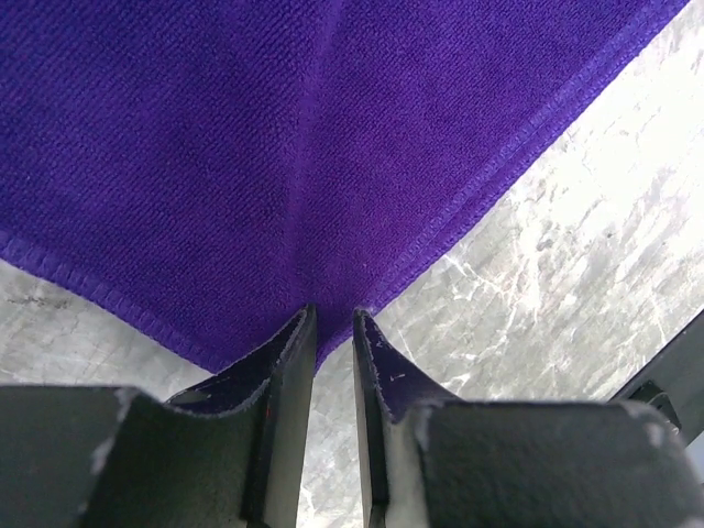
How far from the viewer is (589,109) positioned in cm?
16.3

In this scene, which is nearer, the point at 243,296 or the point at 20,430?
the point at 20,430

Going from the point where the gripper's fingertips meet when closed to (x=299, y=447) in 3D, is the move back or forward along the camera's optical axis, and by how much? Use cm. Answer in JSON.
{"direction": "back", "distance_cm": 4.2}

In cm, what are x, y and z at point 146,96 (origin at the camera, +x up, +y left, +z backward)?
(4.2, 5.1, -10.6)

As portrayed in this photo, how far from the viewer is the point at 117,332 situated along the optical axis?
0.428 feet

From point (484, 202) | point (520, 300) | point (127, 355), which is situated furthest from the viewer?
point (520, 300)

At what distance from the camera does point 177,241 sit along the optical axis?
123mm

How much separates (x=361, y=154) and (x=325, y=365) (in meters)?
0.082

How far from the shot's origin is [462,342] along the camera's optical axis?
0.626ft

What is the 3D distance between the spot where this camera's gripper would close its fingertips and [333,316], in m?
0.001

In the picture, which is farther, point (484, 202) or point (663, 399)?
point (663, 399)

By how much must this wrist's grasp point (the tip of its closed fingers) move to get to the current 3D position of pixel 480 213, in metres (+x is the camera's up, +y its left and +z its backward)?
(0.037, -0.053, -0.007)

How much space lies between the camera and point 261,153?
0.121 metres

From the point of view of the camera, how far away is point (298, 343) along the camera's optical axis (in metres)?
0.107

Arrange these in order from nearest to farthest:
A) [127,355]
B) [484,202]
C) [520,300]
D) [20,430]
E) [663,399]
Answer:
[20,430]
[127,355]
[484,202]
[520,300]
[663,399]

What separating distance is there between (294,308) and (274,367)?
5.3 cm

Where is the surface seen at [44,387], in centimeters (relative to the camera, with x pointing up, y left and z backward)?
(-1.0, 2.5, -3.4)

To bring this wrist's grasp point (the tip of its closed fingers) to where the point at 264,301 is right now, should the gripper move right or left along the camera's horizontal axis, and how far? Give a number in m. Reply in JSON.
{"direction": "left", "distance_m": 0.022}

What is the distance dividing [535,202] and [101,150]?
0.151 meters

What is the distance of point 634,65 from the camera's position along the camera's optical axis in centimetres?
16.2

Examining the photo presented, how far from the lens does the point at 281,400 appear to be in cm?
7.6

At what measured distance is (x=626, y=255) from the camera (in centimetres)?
21.0

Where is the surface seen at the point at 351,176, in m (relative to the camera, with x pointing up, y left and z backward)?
(0.028, 0.000, -0.133)

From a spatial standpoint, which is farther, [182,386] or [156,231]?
[182,386]

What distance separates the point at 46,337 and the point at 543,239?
0.183 m

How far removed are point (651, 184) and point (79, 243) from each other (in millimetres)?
227

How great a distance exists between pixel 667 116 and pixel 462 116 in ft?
0.355
